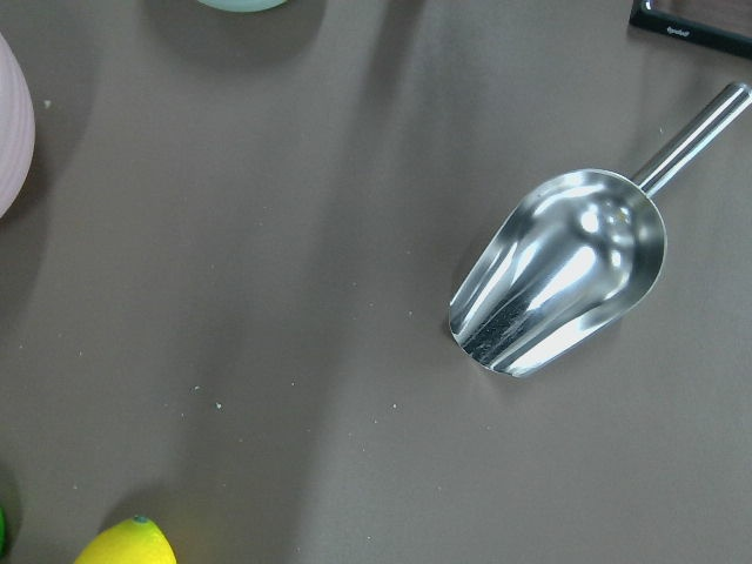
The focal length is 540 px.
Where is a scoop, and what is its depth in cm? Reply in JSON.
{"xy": [576, 257], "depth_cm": 35.1}
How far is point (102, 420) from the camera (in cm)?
36.1
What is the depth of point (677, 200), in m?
0.38
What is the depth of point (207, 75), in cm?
38.8
